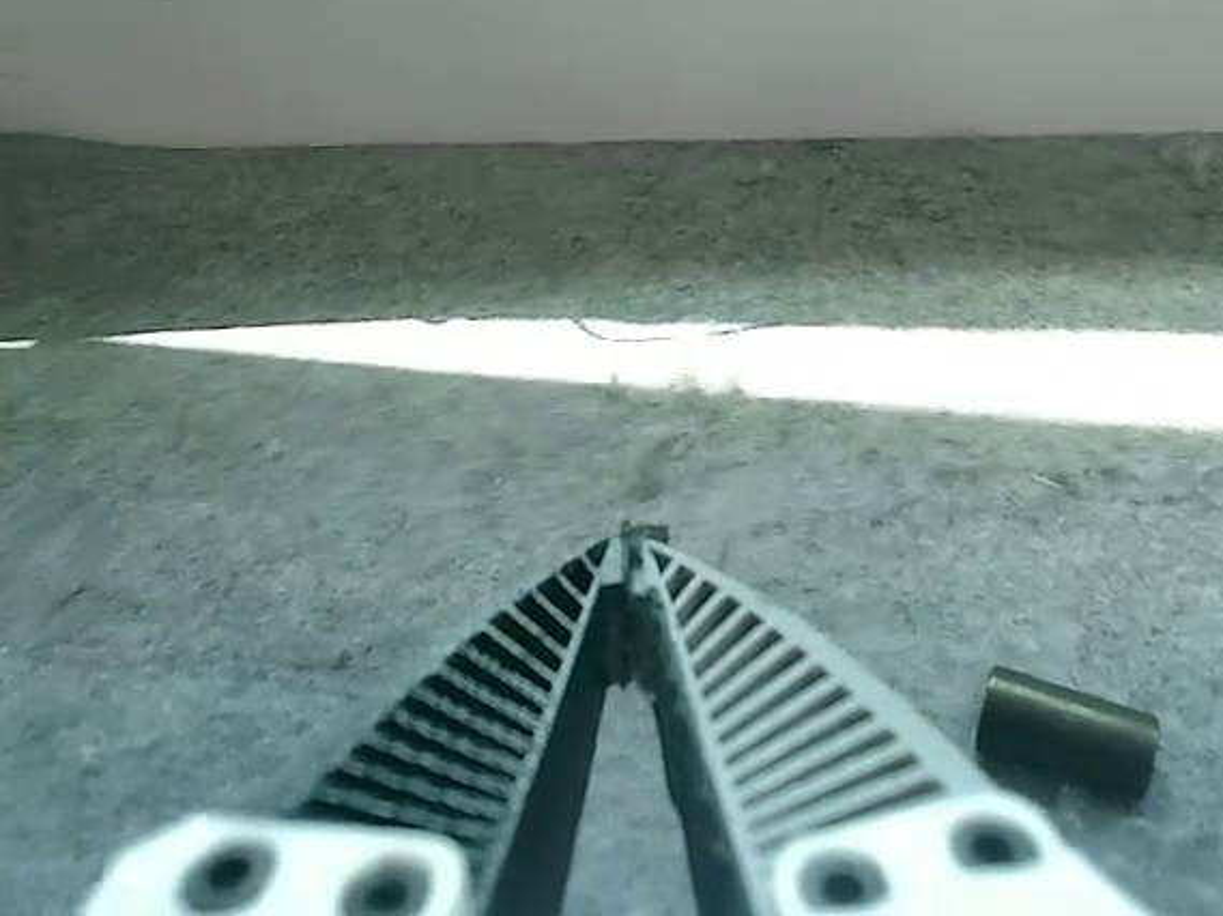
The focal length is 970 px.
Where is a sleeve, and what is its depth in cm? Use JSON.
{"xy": [1069, 730], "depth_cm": 20.1}
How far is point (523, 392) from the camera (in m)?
0.322
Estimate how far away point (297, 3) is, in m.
0.443
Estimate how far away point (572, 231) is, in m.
0.400
